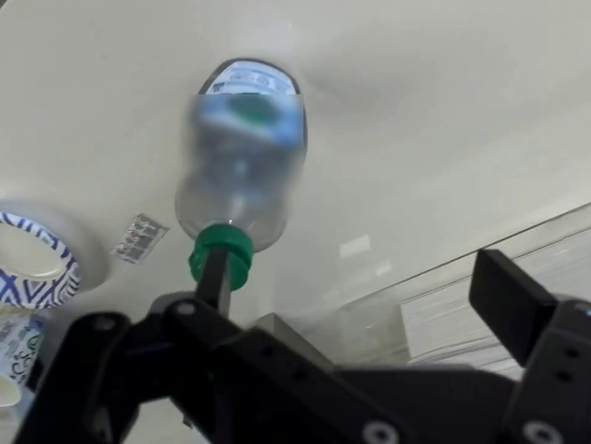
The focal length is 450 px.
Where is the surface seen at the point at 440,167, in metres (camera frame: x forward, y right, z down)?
(0.457, 0.142, -0.054)

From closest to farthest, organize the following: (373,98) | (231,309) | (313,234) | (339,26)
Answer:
(339,26), (373,98), (313,234), (231,309)

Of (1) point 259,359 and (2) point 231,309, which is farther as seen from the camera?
(2) point 231,309

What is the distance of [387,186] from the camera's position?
471 mm

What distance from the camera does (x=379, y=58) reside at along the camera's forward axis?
15.30 inches

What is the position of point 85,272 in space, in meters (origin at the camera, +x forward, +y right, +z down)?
(0.557, -0.267, 0.064)

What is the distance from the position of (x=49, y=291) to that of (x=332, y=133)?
1.308ft

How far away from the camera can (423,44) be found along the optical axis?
1.252 ft

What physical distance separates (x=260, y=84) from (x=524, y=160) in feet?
0.895

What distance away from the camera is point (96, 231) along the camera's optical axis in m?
0.515

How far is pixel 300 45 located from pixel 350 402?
1.161 feet

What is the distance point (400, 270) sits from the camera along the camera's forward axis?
549mm

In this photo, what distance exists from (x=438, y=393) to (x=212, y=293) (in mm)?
63

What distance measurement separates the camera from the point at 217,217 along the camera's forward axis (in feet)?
0.780

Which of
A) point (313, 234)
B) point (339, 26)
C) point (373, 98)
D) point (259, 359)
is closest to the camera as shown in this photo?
point (259, 359)

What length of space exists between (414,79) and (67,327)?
1.850 ft

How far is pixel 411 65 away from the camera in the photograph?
0.393 meters

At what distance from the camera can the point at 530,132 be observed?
1.416ft

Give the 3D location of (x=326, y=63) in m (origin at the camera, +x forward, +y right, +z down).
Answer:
(0.391, 0.026, -0.136)

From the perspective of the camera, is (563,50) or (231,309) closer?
(563,50)

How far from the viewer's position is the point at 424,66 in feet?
1.288

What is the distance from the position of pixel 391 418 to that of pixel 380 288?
0.506m

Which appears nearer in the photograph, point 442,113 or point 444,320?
point 442,113
